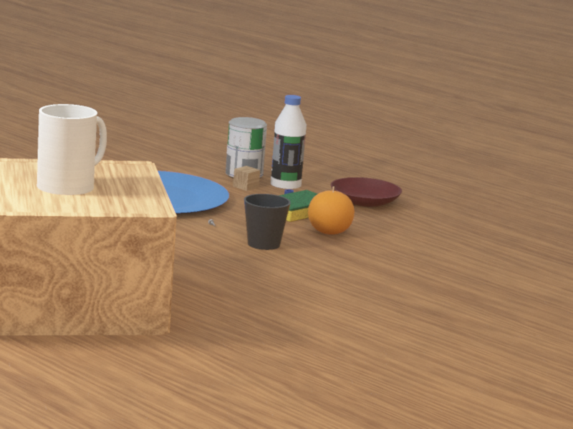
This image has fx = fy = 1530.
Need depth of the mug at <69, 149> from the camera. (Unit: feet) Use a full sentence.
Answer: The mug at <69, 149> sits 7.2 feet from the camera.
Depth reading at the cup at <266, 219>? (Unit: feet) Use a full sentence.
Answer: Along the camera's viewing axis, the cup at <266, 219> is 8.4 feet out.
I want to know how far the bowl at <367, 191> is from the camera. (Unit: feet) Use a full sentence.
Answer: The bowl at <367, 191> has a depth from the camera of 9.6 feet.
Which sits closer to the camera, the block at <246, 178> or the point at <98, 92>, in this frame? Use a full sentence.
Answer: Between the block at <246, 178> and the point at <98, 92>, the one more in the foreground is the block at <246, 178>.
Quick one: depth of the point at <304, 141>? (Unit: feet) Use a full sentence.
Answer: The point at <304, 141> is at a depth of 9.6 feet.
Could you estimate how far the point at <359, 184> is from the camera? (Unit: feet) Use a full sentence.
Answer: The point at <359, 184> lies at roughly 9.7 feet from the camera.
